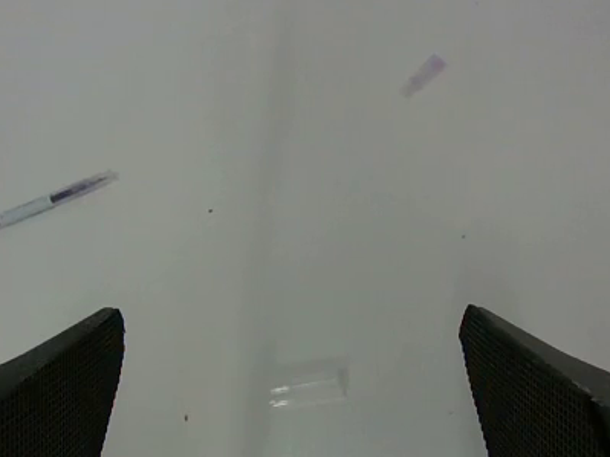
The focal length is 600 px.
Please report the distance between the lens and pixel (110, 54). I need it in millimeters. 512 millimeters
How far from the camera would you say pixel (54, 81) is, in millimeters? 520 millimeters
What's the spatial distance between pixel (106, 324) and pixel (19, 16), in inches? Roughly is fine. 22 inches
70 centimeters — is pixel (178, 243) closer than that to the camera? yes
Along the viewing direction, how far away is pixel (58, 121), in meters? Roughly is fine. 0.49 meters
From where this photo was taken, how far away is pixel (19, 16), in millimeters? 580 millimeters
